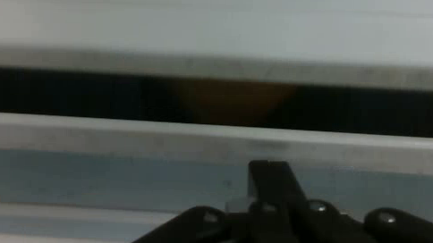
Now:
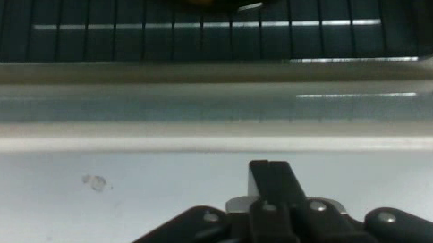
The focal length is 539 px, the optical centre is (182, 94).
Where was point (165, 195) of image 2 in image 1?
out of view
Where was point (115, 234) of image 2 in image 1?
out of view
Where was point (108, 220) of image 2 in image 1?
out of view
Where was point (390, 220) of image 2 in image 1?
on the gripper
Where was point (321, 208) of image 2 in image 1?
on the gripper
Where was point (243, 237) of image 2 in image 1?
on the gripper
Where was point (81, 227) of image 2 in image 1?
out of view
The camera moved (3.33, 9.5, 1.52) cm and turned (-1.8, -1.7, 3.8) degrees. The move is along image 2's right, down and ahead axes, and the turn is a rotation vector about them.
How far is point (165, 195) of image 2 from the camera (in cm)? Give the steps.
Match in image 1: out of view, so can't triangulate
Estimated depth ≈ 42.8 cm
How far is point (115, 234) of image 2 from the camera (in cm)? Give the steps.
Match in image 1: out of view, so can't triangulate
Estimated depth ≈ 41.9 cm
